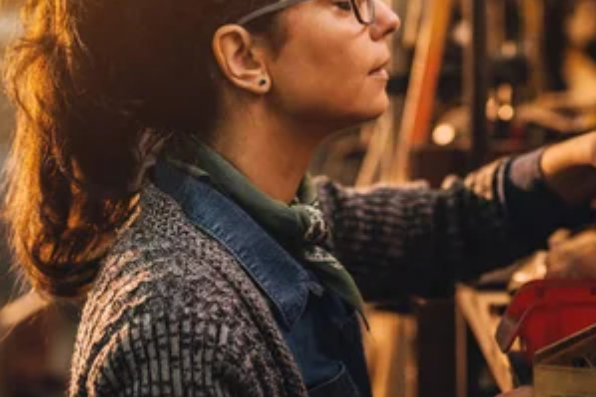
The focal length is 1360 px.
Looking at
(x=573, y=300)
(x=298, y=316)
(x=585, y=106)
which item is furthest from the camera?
(x=585, y=106)

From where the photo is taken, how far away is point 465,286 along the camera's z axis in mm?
2075

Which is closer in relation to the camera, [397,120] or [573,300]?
[573,300]

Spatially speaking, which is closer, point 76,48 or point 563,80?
point 76,48

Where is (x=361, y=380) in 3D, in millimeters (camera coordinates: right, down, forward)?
(83, 237, 1774)

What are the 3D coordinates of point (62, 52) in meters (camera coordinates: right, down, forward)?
(-0.31, -0.19, 1.80)

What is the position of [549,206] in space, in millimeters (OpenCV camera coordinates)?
(350, 11, 1877)

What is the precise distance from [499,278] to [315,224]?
1.51ft

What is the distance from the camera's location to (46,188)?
1.85 m

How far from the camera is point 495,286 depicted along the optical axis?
6.80 ft

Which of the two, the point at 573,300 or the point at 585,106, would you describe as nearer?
the point at 573,300

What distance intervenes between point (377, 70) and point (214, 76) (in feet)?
0.69

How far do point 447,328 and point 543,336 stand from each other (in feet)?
3.24

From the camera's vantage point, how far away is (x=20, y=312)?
114 inches

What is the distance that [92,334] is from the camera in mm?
1522

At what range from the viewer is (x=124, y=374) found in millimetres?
1440

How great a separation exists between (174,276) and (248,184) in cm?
23

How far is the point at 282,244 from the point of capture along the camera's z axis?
1.72 meters

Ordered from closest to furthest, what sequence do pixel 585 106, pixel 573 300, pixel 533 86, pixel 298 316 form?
pixel 573 300
pixel 298 316
pixel 585 106
pixel 533 86

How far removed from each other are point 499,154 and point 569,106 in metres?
0.64

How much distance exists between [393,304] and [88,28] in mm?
748

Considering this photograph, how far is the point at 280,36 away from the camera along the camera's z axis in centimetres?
171

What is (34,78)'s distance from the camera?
72.2 inches
